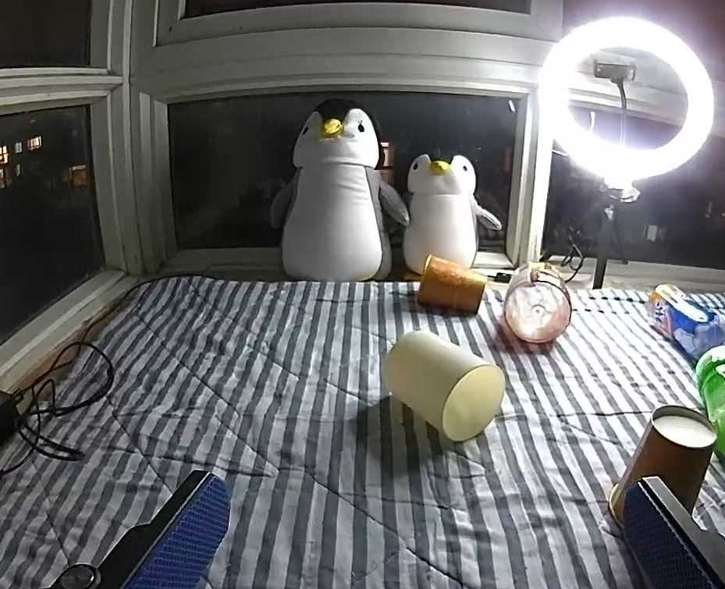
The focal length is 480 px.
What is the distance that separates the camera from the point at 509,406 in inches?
17.76

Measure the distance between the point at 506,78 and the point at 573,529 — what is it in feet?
2.218

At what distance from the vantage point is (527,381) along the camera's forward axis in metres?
0.493

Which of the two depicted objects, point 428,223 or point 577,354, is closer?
point 577,354

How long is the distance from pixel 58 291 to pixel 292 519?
0.627 meters

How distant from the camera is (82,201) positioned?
750 mm

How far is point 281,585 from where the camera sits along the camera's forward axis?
0.269 m

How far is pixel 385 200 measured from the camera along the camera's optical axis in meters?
0.761

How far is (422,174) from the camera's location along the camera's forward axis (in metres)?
0.741

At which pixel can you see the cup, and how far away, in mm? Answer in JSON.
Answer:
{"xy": [667, 462], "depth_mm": 262}

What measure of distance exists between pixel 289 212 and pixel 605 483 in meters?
0.609

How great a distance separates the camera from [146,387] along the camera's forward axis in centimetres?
48.9

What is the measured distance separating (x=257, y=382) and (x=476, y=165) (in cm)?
55.9

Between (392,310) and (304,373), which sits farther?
(392,310)

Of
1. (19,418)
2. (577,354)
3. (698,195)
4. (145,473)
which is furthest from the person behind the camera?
(698,195)

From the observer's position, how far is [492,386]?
40.7 centimetres

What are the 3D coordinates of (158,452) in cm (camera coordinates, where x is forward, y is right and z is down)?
(39.1, -18.8, 13.7)

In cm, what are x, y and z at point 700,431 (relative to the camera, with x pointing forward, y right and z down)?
(26.8, 23.6, 9.5)
